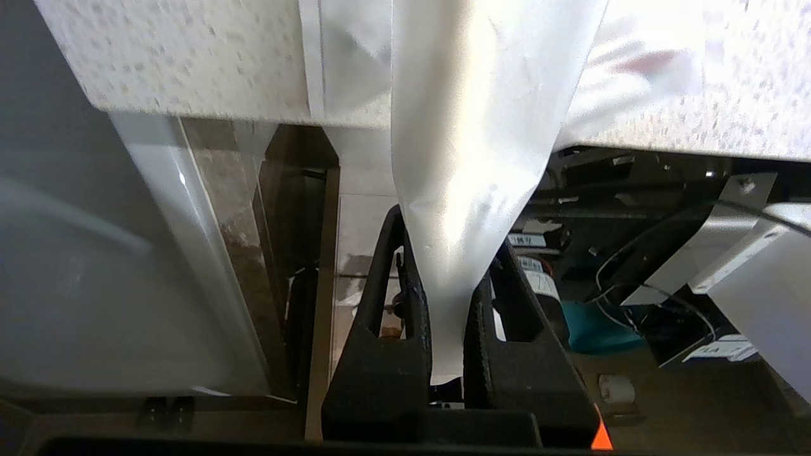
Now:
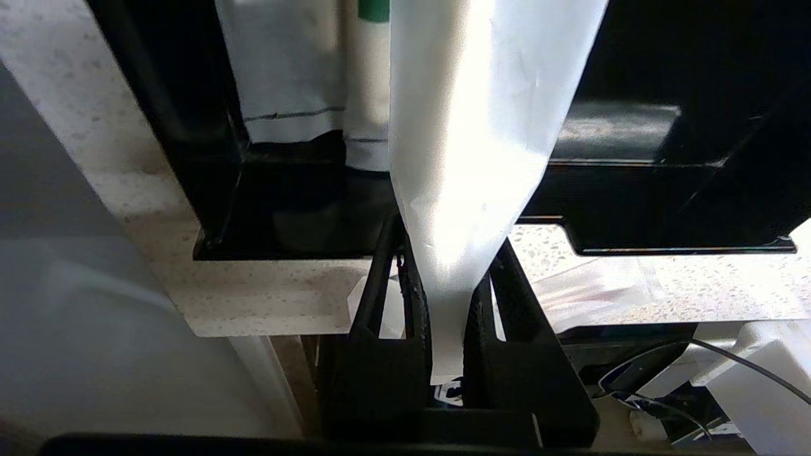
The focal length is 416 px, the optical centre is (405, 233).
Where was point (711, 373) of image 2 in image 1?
[717, 274]
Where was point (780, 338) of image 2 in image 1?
[803, 221]
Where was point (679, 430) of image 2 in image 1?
[672, 348]
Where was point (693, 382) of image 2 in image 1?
[693, 288]
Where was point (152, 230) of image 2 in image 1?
out of view
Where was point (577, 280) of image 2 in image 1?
[614, 31]
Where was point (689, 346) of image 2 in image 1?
[707, 221]
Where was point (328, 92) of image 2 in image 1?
out of view
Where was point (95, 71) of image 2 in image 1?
out of view
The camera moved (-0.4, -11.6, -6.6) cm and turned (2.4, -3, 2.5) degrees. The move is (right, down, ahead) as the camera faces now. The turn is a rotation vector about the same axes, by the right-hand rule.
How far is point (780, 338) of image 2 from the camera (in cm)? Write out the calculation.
Match in image 1: (803, 221)
Lens distortion: small
With the camera's turn undone = (803, 221) rotated by (-2.4, 3, -2.5) degrees = (846, 219)
Shift in y = 219 - 338 = -119 px
Pixels from centre = 219 - 233 = -14 px
Depth = (focal length × move down - pixels from centre × move ahead) / shift = (416 × (-11.6) - (-14) × (-6.6)) / (-119) = (-4825.6 - 92.4) / (-119) = -4918 / (-119) = 41.3 cm
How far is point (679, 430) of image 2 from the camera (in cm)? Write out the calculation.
Match in image 1: (672, 348)
Lens distortion: small
With the camera's turn undone = (672, 348) rotated by (-2.4, 3, -2.5) degrees = (713, 359)
Shift in y = 359 - 430 = -71 px
Pixels from centre = 359 - 233 = 126 px
Depth = (focal length × move down - pixels from centre × move ahead) / shift = (416 × (-11.6) - 126 × (-6.6)) / (-71) = (-4825.6 - (-831.6)) / (-71) = -3994 / (-71) = 56.3 cm
